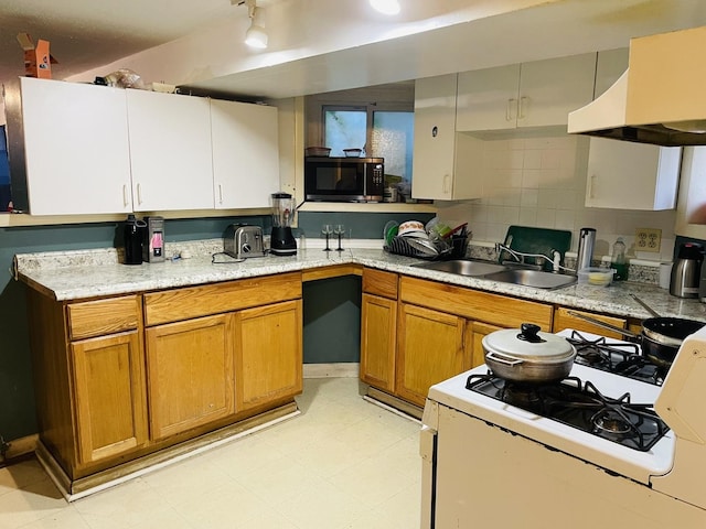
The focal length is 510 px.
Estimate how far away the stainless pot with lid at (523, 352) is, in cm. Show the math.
Edge pixels: (483, 352), (576, 352)
Physical size across the line of sight ≈ 21.9 cm
Size in pixels = 576 − 483 = 93 px
Distance from the camera = focal length × physical size ÷ size in pixels = 510 × 21.9 ÷ 93 = 120.1 cm
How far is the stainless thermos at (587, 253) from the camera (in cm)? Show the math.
Edge pixels: (583, 227), (577, 272)
Physical size across the line of sight ≈ 24.4 cm
Size in pixels = √((583 − 577)² + (272 − 227)²) = 45 px
Distance from the camera = focal length × physical size ÷ size in pixels = 510 × 24.4 ÷ 45 = 276.5 cm
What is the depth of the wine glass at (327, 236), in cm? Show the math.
Edge pixels: (327, 224), (327, 251)
Physical size across the line of sight ≈ 19.5 cm
Size in pixels = 251 − 224 = 27 px
Distance from the camera = focal length × physical size ÷ size in pixels = 510 × 19.5 ÷ 27 = 368.3 cm
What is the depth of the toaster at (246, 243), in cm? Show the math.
Edge pixels: (222, 241), (264, 241)
Physical size across the line of sight ≈ 25.3 cm
Size in pixels = 264 − 222 = 42 px
Distance from the camera = focal length × physical size ÷ size in pixels = 510 × 25.3 ÷ 42 = 307.2 cm
